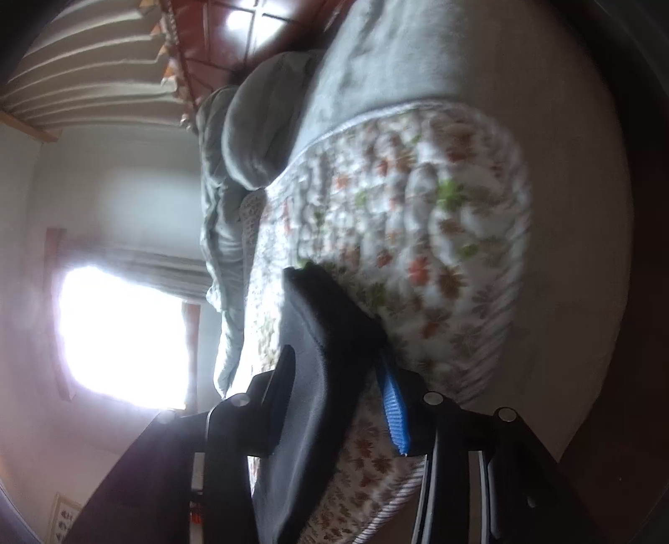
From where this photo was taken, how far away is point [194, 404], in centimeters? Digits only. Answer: 226.0
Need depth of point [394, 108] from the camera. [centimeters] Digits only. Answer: 12.3
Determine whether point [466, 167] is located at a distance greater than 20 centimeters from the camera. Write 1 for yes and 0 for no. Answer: 0
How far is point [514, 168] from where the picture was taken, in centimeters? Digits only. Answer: 8.0
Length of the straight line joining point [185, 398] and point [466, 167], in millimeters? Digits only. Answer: 2996
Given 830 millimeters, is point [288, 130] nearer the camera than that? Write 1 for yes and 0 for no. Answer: 1
